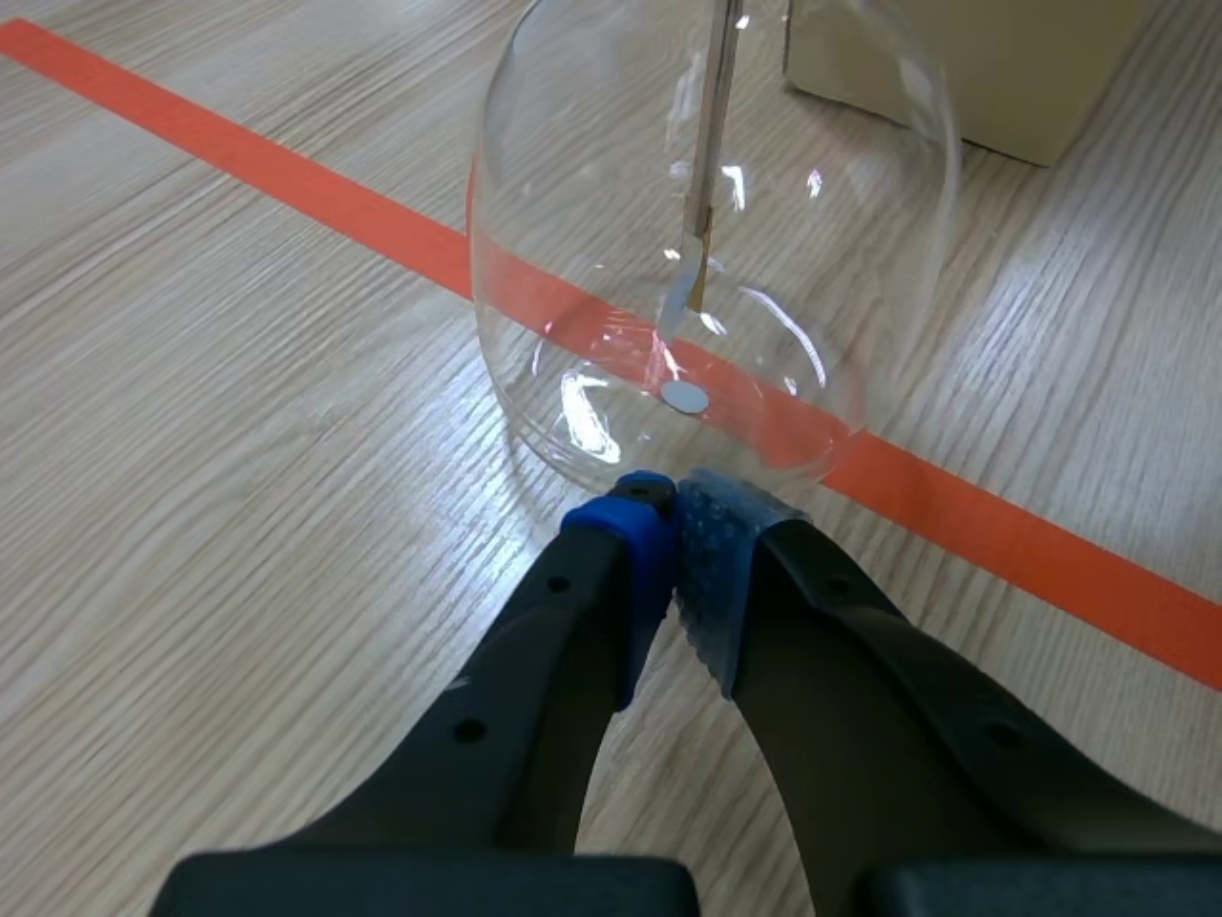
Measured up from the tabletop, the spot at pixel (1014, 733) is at 6.7 cm.
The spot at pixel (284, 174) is 0.0 cm above the tabletop.
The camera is 15.0 cm above the tabletop.
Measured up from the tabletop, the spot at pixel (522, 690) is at 6.2 cm.
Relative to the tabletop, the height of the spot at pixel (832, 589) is 4.8 cm.
